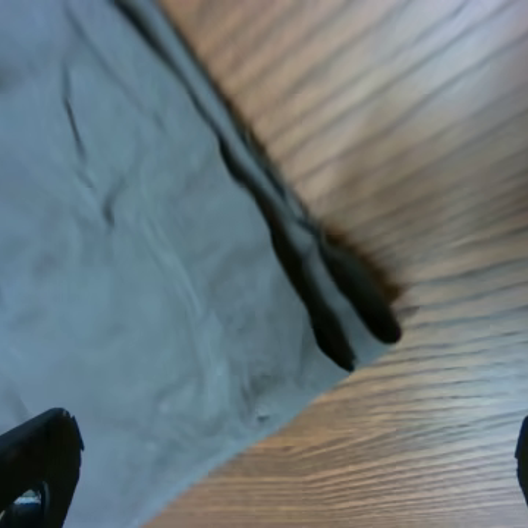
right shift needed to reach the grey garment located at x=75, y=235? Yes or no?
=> no
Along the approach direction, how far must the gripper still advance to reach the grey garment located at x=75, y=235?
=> The grey garment located at x=75, y=235 is 14.8 centimetres ahead.
